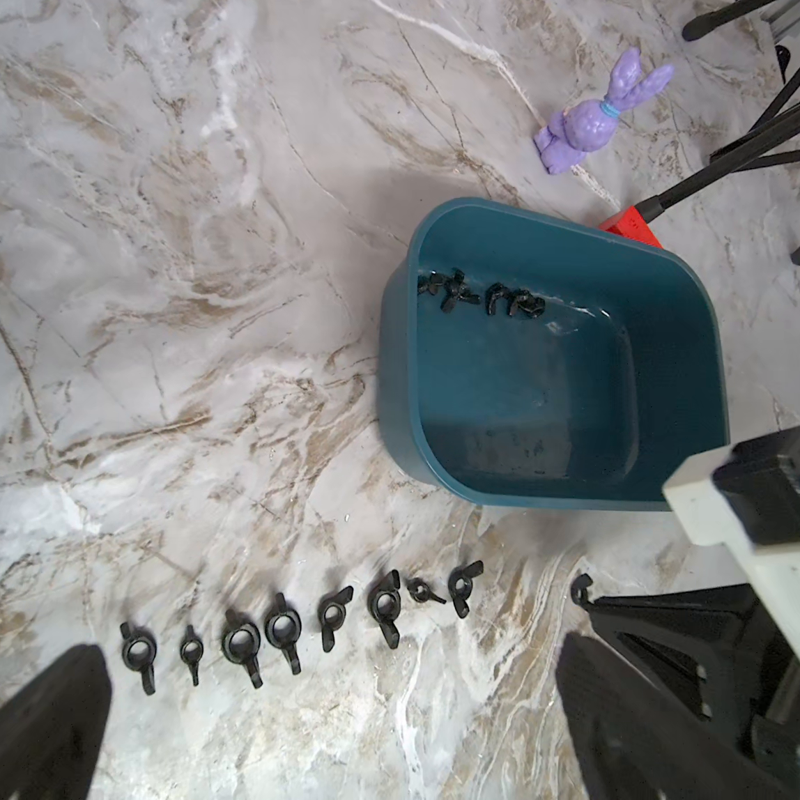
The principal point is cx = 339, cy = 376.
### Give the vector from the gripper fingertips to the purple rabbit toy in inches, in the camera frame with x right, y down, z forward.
(7.0, -9.2, 9.8)

